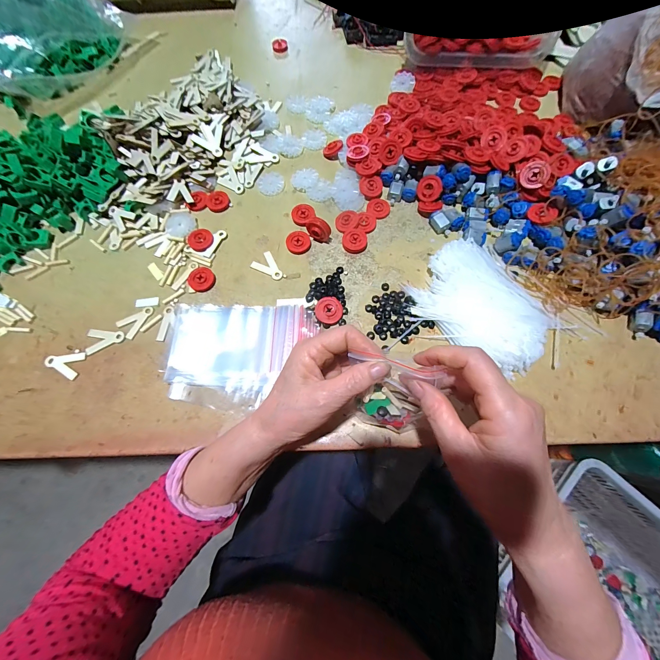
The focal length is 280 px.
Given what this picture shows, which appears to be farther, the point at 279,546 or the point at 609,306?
the point at 279,546

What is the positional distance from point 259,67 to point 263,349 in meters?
0.527

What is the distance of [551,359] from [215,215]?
46.7 cm

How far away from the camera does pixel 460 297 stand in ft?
1.072

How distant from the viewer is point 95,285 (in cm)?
36.5

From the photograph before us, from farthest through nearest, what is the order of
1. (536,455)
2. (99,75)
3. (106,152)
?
1. (99,75)
2. (106,152)
3. (536,455)

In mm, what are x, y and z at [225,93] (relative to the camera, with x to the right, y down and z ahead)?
(-163, -368, 440)

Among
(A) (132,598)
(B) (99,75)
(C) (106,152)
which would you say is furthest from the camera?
(B) (99,75)

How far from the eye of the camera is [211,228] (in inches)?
15.50

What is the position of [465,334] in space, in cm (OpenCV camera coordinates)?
(15.1, 0.5, 31.7)

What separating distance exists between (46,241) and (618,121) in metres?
0.791

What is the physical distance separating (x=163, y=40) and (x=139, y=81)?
12.6 cm

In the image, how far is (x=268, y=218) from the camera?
1.315 ft

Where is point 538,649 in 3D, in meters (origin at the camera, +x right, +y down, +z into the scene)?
(0.146, 0.223, 0.198)

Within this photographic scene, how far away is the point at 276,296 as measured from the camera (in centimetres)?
36.1

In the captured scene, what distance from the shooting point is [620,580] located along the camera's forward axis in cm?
77.1

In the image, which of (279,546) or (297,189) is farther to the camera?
(297,189)

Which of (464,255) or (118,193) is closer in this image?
(464,255)

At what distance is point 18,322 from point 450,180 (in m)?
0.570

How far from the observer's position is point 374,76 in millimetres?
498

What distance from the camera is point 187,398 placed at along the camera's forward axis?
316mm

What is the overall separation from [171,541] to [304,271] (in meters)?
0.309

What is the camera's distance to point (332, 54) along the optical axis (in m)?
0.521
